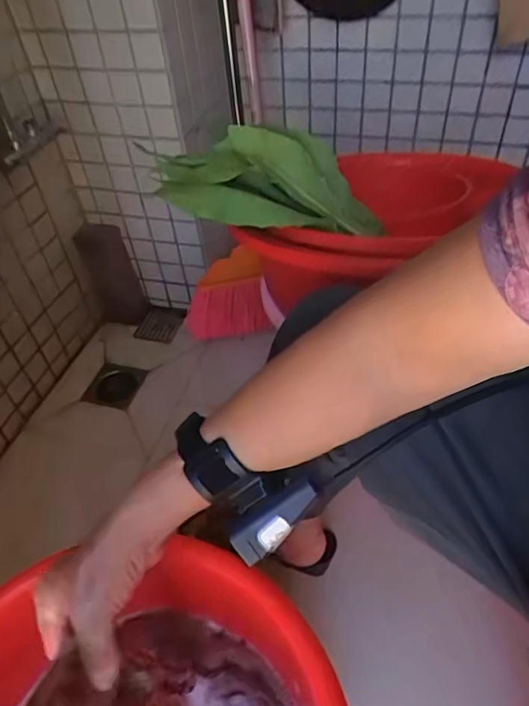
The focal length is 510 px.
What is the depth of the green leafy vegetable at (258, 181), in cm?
53.0
